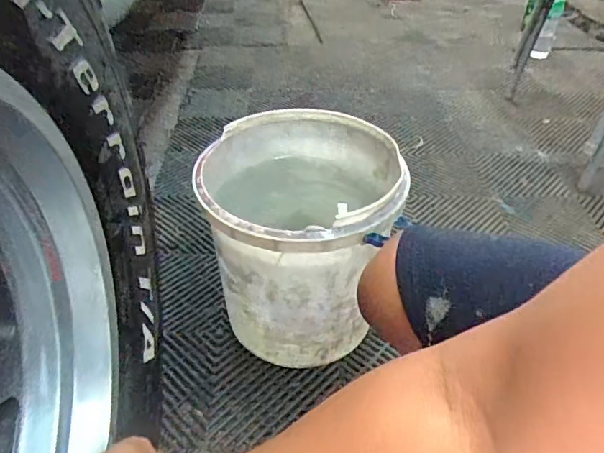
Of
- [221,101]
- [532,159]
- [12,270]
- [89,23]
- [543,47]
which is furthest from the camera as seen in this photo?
[543,47]

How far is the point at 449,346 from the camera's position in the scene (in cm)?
27.3

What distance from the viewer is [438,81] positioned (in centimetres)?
173.8

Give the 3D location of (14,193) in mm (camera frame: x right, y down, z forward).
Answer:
(-231, -27, 401)

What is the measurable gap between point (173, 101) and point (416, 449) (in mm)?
1509

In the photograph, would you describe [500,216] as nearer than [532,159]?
Yes

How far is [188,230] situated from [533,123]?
1.079 m

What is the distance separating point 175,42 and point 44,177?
1.821m

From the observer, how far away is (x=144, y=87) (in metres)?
1.613

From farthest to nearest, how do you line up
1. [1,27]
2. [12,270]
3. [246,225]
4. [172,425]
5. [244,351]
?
[244,351], [172,425], [246,225], [12,270], [1,27]

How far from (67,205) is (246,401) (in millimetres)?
464

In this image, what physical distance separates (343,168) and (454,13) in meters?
2.010

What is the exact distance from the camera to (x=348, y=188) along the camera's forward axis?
841 millimetres

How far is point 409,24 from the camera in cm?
226.6

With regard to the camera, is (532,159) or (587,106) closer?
(532,159)

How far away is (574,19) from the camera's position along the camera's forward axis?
216.1 centimetres

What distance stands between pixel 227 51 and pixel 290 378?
1547 mm

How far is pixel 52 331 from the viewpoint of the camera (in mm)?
479

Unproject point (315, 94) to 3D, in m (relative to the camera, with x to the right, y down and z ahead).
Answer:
(0.044, -0.436, 1.656)

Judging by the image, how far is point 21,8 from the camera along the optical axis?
0.973 ft

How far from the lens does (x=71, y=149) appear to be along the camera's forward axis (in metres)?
0.401

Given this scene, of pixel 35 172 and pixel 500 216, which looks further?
pixel 500 216

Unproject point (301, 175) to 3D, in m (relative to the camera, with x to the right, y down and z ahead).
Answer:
(-0.001, -0.086, 0.852)
